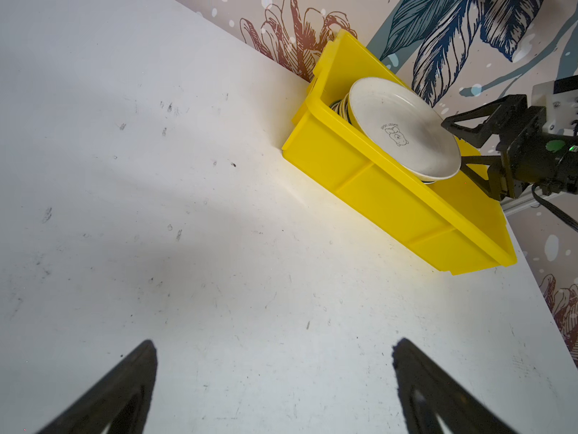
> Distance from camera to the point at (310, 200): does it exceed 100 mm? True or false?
true
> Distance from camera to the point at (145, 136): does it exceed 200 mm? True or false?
true
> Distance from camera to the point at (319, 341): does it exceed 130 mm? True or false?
true
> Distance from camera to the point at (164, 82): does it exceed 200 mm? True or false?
true
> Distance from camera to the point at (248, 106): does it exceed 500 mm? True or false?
false
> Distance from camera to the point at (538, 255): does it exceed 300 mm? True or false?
true
